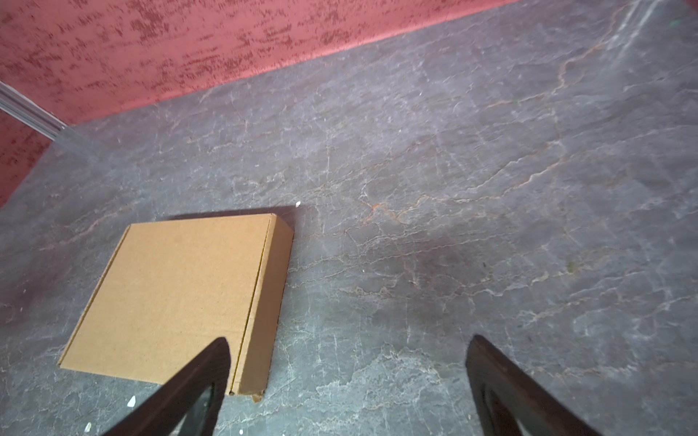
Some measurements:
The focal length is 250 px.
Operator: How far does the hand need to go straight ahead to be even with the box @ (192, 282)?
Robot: Approximately 0.120 m
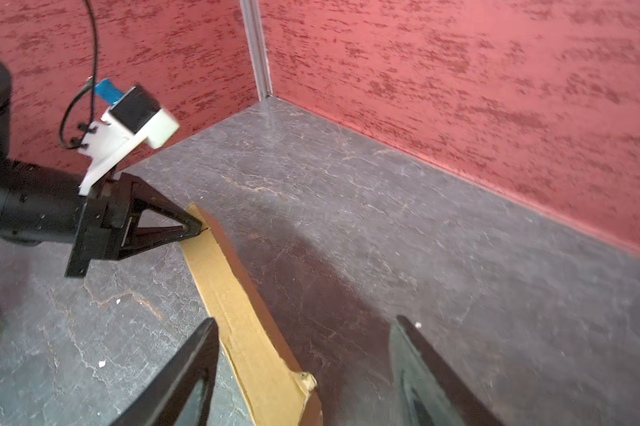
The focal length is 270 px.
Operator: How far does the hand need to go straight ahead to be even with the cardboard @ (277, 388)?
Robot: Approximately 0.038 m
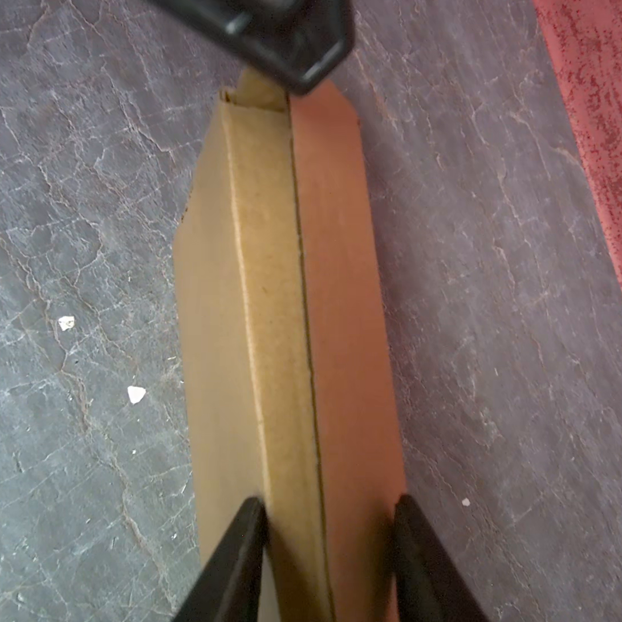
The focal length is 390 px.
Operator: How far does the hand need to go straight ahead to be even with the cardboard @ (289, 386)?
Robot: Approximately 0.006 m
